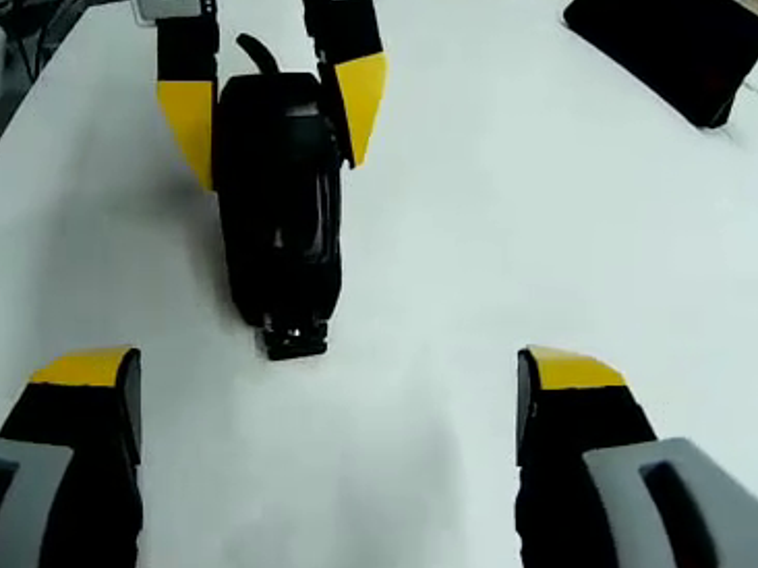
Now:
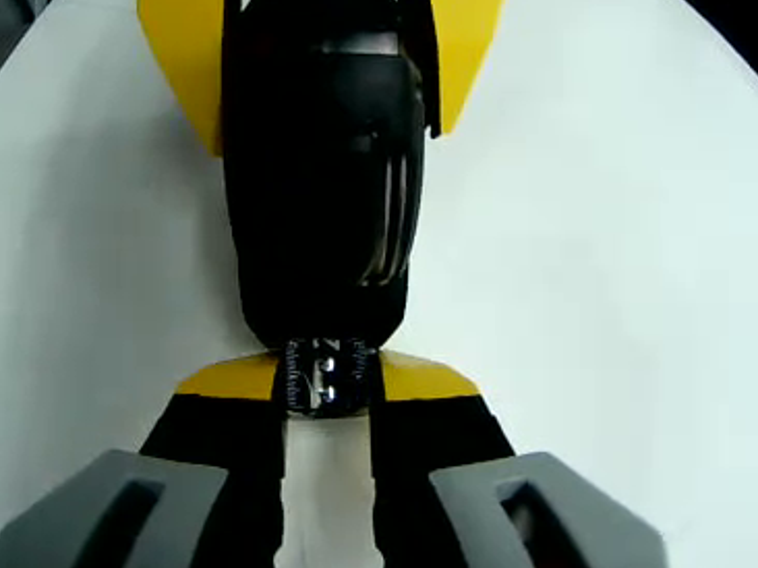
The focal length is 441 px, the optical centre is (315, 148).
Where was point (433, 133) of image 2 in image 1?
[351, 165]
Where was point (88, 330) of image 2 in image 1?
[109, 328]
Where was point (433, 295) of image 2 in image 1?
[368, 278]
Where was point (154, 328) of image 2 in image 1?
[162, 320]
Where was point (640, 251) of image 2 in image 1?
[535, 236]
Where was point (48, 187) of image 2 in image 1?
[61, 228]
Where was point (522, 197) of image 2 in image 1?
[432, 207]
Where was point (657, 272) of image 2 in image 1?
[552, 250]
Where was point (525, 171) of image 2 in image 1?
[432, 188]
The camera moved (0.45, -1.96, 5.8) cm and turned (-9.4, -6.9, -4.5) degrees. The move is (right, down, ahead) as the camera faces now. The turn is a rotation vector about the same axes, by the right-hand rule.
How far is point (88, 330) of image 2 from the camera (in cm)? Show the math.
Match in image 1: (109, 328)
Lens distortion: too large to triangulate
Estimated depth: about 12.7 cm
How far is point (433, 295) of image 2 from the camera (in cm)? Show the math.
Match in image 1: (368, 278)
Lens distortion: too large to triangulate
Estimated depth: about 13.7 cm
